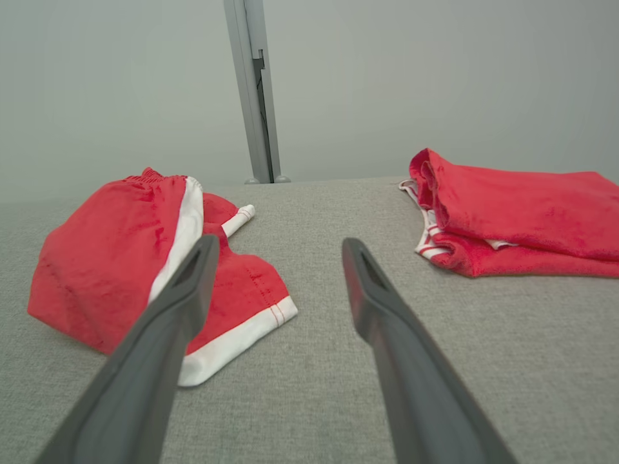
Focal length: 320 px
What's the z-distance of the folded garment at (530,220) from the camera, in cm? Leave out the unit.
26.1
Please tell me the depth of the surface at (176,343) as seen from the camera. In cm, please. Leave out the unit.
7.0
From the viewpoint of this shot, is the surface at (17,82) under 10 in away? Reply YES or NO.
NO
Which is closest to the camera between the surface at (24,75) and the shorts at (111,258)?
shorts at (111,258)
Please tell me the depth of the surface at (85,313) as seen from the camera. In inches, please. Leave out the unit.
7.1
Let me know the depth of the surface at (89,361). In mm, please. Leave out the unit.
191
